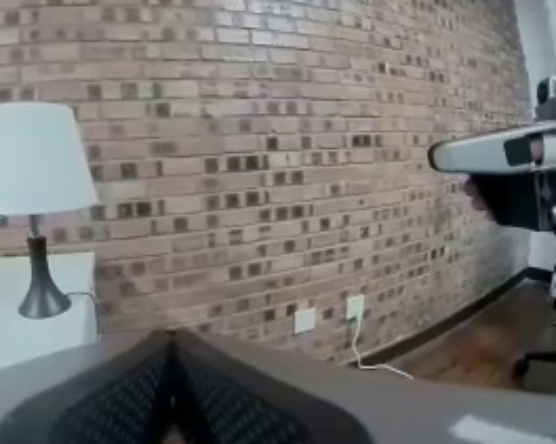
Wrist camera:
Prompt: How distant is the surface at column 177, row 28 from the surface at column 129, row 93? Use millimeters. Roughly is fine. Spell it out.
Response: two hundred sixty-seven millimetres

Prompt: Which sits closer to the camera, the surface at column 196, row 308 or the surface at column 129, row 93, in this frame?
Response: the surface at column 129, row 93

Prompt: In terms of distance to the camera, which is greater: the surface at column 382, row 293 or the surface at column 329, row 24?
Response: the surface at column 382, row 293

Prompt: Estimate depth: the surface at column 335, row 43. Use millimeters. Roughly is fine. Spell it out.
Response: one thousand one hundred fifty-two millimetres

